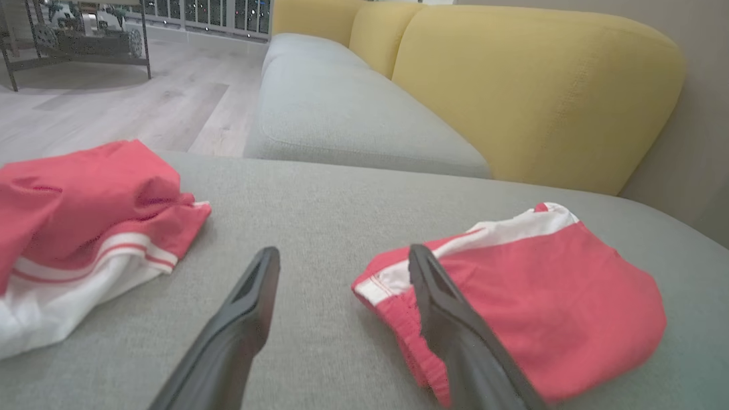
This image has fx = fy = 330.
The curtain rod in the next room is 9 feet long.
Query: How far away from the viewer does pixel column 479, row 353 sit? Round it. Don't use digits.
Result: seven centimetres
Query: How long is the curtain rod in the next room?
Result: The curtain rod in the next room is 9 feet long.
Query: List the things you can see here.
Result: There are two pieces of red and white fabric, a sofa, two gripper fingers, a small table in the background and a wooden-looking floor.
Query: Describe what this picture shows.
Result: A gripper is held over a grey sofa seat with two crumpled red and white cloths on it, with a yellow sofa back and a pale floor behind.
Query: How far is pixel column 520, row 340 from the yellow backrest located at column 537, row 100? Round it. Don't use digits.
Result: sixty-four centimetres
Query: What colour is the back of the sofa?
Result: Mustard yellow
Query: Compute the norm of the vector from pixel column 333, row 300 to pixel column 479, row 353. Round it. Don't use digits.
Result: twenty centimetres
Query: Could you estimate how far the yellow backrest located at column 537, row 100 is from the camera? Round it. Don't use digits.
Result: seventy-one centimetres
